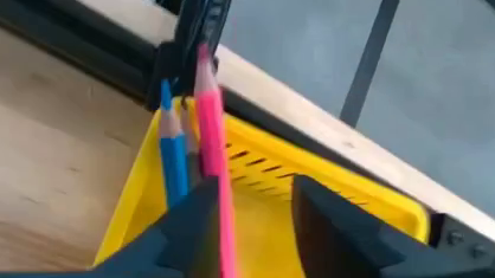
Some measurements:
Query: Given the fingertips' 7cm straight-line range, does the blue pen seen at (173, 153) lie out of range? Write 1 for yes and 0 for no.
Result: 0
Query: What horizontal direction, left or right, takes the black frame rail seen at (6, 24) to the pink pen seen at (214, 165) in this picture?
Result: right
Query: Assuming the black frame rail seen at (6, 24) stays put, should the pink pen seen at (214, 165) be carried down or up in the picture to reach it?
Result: up
